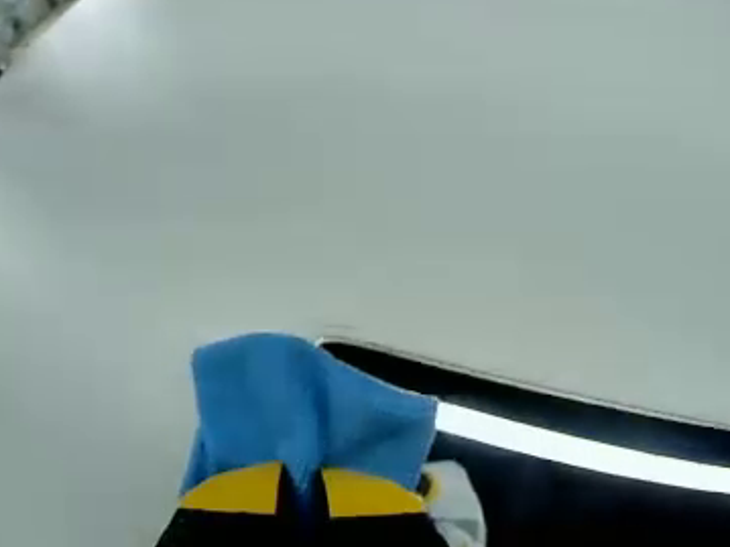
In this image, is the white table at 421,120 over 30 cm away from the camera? nope
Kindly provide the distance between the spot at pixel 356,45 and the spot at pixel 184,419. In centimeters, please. 23.1 cm
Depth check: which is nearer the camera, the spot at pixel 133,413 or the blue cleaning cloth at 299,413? the blue cleaning cloth at 299,413
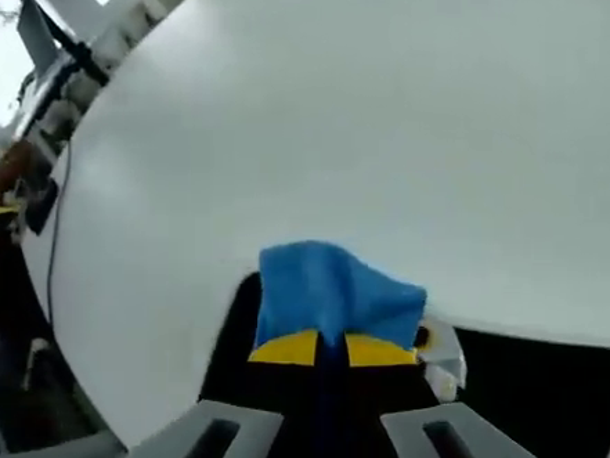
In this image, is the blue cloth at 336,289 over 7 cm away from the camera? yep
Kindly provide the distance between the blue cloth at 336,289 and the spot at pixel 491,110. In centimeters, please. 15.1 cm
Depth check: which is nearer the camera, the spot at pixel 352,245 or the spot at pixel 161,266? the spot at pixel 352,245
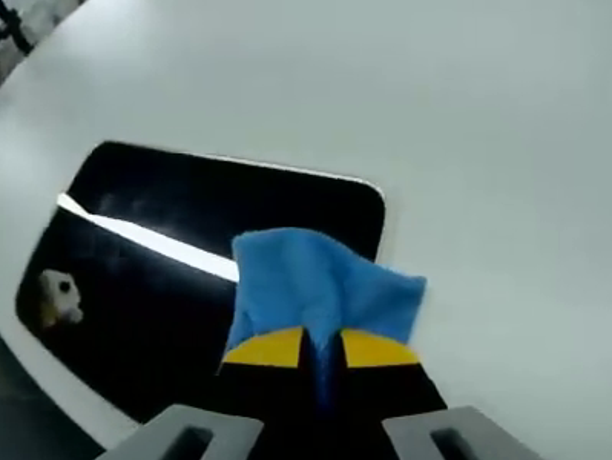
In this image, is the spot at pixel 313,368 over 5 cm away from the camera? yep
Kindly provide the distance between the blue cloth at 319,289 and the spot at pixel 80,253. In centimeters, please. 16.0 cm
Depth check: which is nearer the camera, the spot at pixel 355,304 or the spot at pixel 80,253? the spot at pixel 355,304
